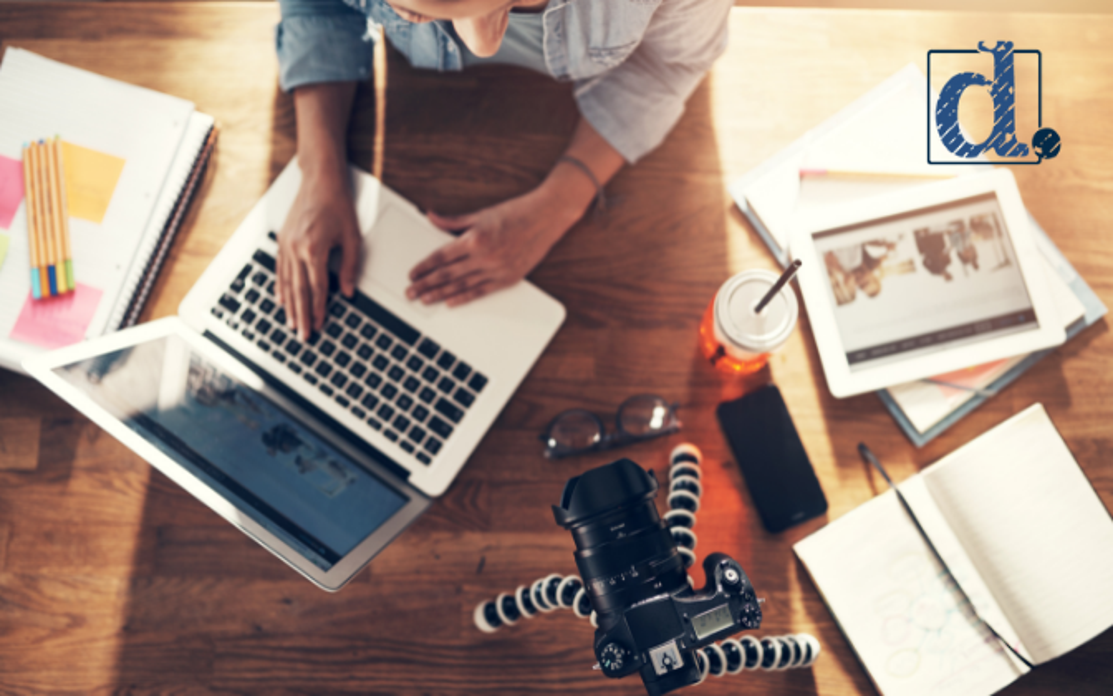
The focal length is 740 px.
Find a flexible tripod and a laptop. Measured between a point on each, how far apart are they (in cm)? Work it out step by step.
Flexible tripod: at (686, 547), depth ≈ 66.5 cm
Laptop: at (318, 395), depth ≈ 73.4 cm
Gap in the image plane ≈ 37.8 cm
Depth gap = 73.4 - 66.5 = 6.9 cm
Distance = √(gap in the image plane² + depth gap²) = √(37.8² + 6.9²) = 38.4 cm
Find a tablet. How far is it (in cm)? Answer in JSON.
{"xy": [925, 282], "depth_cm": 72.6}
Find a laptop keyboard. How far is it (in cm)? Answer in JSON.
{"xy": [360, 362], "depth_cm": 74.2}
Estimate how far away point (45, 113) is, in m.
0.777
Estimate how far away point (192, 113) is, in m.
0.786
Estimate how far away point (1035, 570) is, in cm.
68.9
